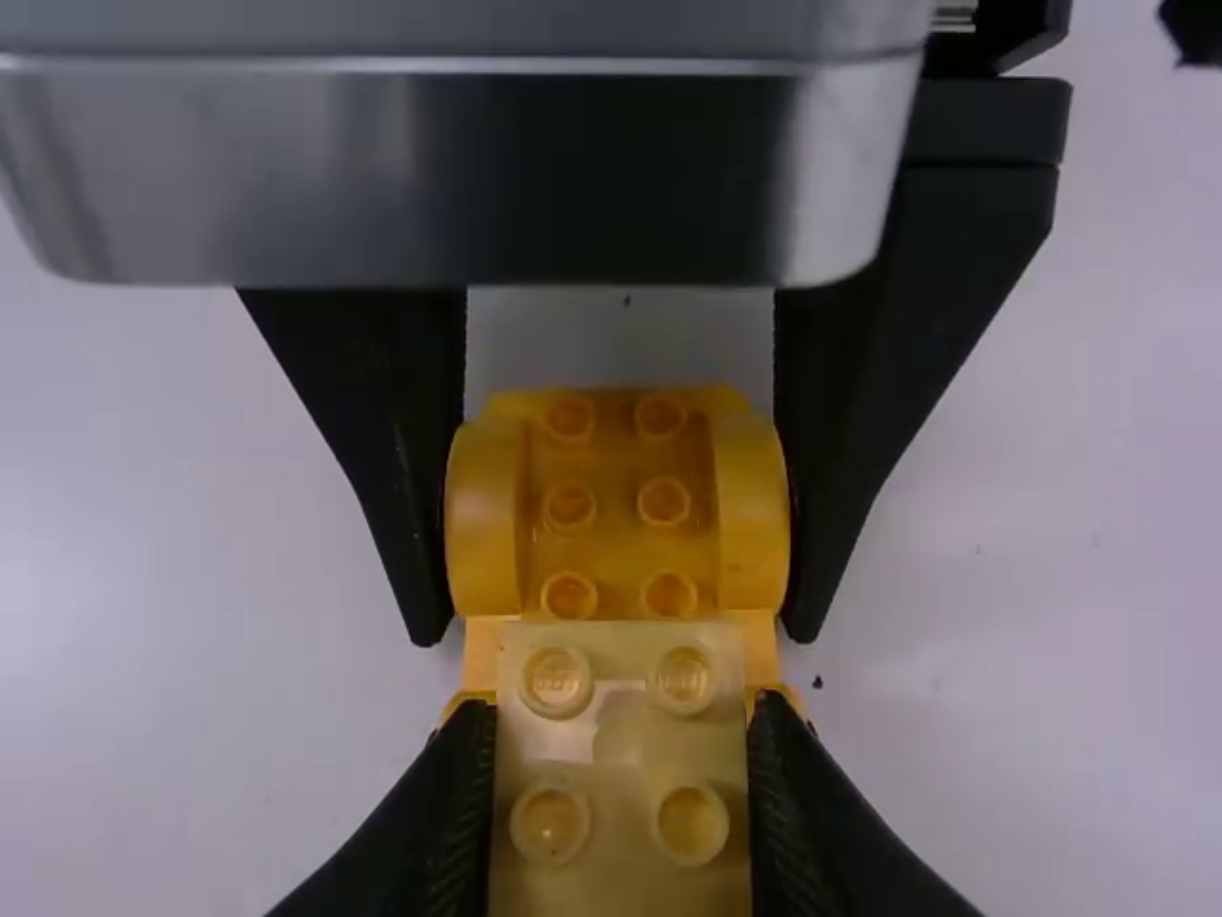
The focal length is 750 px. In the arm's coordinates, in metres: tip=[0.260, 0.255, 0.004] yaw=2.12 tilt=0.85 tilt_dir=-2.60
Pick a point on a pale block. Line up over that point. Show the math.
Pale block: pixel (621, 765)
Where the gripper would land: (618, 741)
Error right in the picture ≈ 0.001 m
Error up in the picture ≈ -0.003 m
Picture right, in the arm's axes = (cos(yaw), sin(yaw)) = (cos(2.12), sin(2.12)) = (-0.522, 0.853)
Picture up, in the arm's axes = (-sin(yaw), cos(yaw)) = (-0.853, -0.522)
Move = error right · picture right + error up · picture up = 0.001 · (-0.522, 0.853) + (-0.003) · (-0.853, -0.522) = (0.002, 0.002) m
New position = tip + move = (0.260, 0.255) + (0.002, 0.002) = (0.262, 0.257) m
Length of the move = √(0.002² + 0.002²) = 0.003 m
Lined up already (within 0.02 m)? 0.003 < 0.02, so yes
